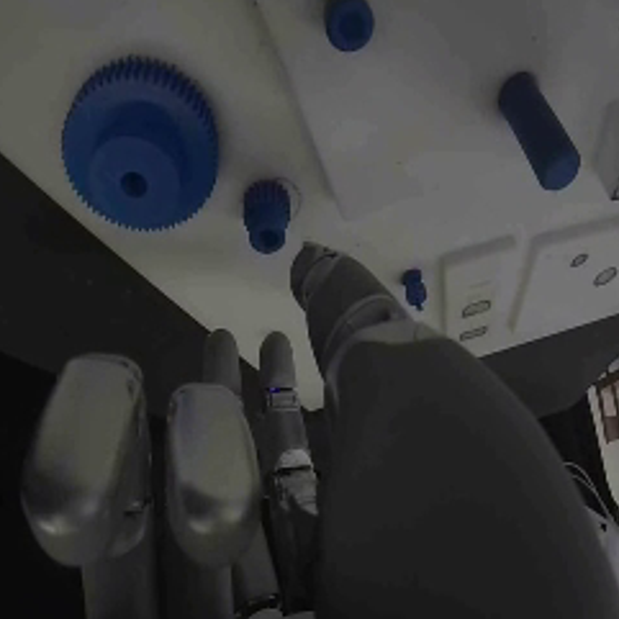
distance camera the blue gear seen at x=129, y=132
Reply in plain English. It's roughly 10.7 centimetres from the lens.
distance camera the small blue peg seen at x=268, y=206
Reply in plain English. It's roughly 15.0 centimetres from the lens.
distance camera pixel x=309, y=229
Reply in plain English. It's roughly 18.3 centimetres from the lens.
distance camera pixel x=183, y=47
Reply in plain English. It's roughly 10.7 centimetres from the lens.
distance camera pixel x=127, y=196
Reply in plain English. It's roughly 12.4 centimetres from the lens.
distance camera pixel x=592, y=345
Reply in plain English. It's roughly 35.7 centimetres from the lens.
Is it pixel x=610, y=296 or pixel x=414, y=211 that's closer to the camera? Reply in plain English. Pretty sure it's pixel x=414, y=211.
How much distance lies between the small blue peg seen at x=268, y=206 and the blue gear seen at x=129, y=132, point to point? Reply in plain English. The distance is about 6.2 centimetres.
